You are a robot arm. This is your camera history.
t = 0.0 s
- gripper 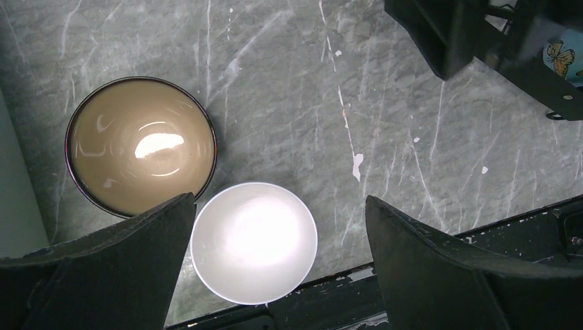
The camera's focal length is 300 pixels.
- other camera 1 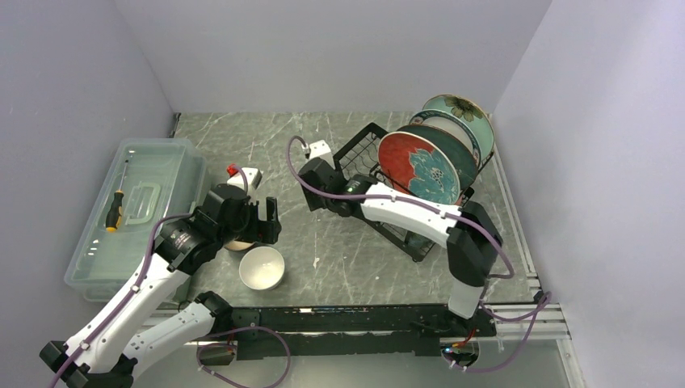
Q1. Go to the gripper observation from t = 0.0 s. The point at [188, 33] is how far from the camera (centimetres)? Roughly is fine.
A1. 32 cm

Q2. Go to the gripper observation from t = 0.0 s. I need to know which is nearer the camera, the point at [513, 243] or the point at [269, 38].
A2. The point at [269, 38]

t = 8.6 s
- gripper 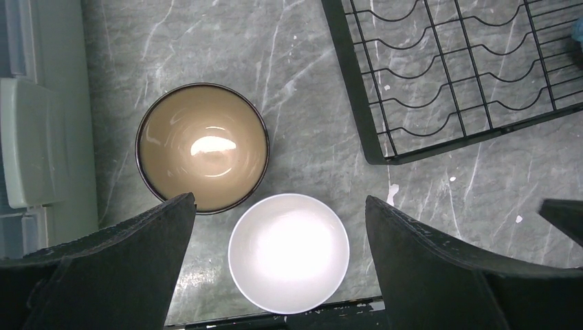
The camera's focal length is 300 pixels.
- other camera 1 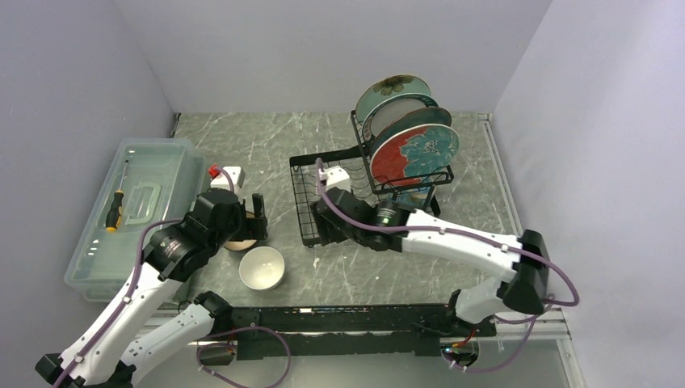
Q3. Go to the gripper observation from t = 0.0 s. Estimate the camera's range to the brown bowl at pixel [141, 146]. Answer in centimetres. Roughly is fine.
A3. 30 cm

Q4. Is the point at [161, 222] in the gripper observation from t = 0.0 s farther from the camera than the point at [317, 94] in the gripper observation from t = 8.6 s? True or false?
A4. False

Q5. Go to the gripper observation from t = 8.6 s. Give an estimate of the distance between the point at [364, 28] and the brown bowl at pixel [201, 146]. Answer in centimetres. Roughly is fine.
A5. 24 cm

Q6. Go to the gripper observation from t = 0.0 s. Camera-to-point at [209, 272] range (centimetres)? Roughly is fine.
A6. 28 cm

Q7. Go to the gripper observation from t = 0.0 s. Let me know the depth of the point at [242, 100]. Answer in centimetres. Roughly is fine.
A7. 33 cm

